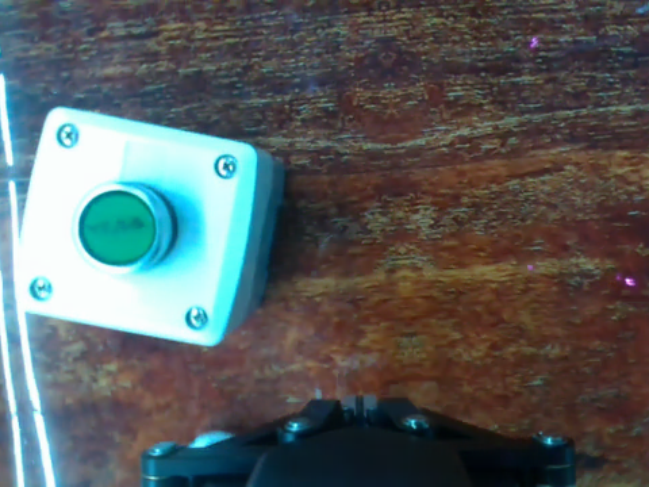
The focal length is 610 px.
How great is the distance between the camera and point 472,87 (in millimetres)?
268

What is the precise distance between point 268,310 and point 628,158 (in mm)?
176

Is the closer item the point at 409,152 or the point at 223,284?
the point at 223,284

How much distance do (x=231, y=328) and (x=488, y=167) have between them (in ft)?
0.439

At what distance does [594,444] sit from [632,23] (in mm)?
190

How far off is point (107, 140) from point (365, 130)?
0.370 ft

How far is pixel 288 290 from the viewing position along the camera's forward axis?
27.9 cm

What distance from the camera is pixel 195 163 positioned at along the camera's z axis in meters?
0.205

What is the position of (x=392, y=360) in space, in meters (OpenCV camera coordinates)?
(0.031, 0.053, 0.278)

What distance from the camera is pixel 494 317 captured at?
0.896 ft

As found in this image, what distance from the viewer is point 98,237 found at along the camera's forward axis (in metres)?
0.195

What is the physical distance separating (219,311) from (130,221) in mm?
41

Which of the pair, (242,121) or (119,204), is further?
(242,121)

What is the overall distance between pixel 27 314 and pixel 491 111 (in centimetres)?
22.8

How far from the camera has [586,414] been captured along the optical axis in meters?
0.272

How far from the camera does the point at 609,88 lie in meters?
0.265

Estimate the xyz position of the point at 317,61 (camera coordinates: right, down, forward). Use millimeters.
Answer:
(-3, -81, 273)

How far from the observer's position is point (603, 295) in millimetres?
269

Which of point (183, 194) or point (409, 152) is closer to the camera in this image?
point (183, 194)

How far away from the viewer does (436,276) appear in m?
0.274

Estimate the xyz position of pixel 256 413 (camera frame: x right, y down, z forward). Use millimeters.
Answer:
(-31, 77, 283)
